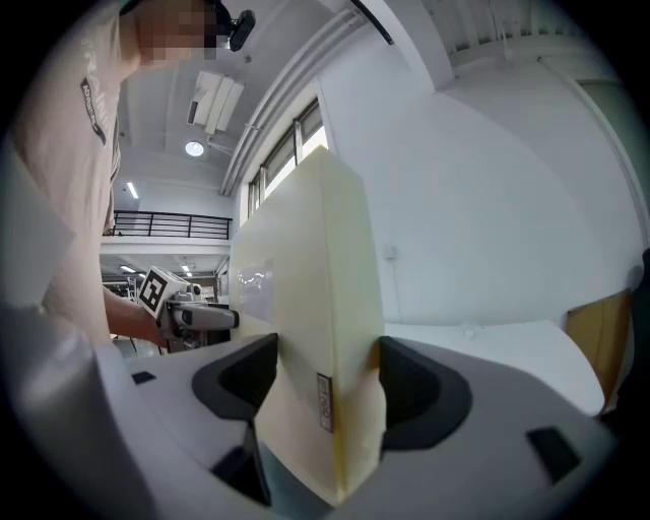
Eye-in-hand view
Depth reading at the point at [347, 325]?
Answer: 8.9 centimeters
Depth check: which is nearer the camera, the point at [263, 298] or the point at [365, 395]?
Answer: the point at [365, 395]
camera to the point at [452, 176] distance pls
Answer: 71.9 centimeters
